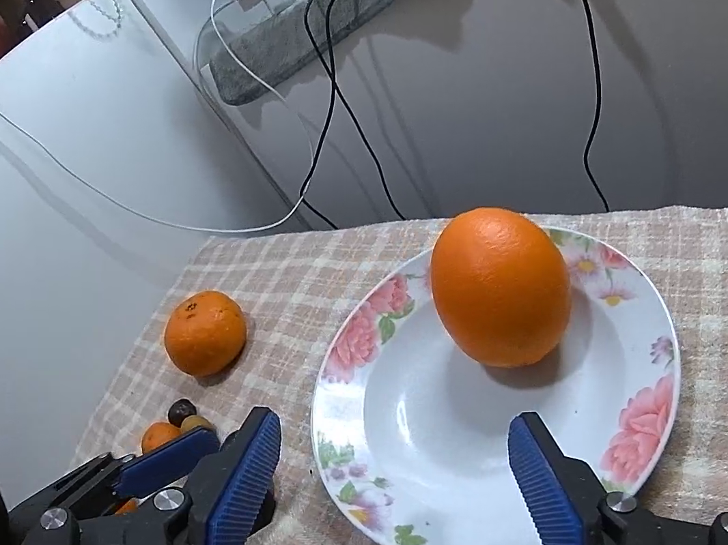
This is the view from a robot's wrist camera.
Treating the picture as a map oriented with south at the top, which is further south: the dark fruit at (181, 409) or the smooth orange at (499, 280)?
the smooth orange
If the dark fruit at (181, 409) should be pushed away from the smooth orange at (499, 280), do the fingers go on its right or left side in the camera image?
right
Suppose the dark fruit at (181, 409) leans over sideways onto the smooth orange at (499, 280). Which side of the dark fruit at (181, 409) should be propped, left or right, camera's view?
right
